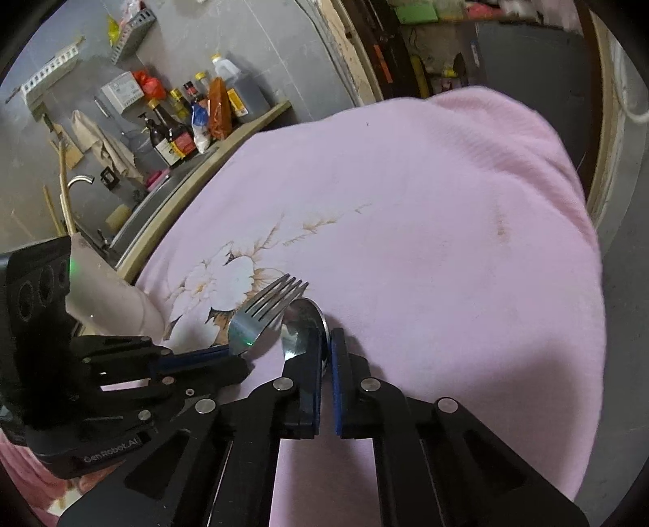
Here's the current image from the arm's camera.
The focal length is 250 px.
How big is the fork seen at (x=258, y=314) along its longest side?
Approx. 6.1 cm.
